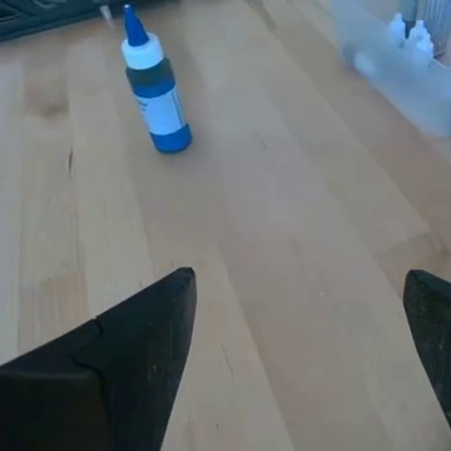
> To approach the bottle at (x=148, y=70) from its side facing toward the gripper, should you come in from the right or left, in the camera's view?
right
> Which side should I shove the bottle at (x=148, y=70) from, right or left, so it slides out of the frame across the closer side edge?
right
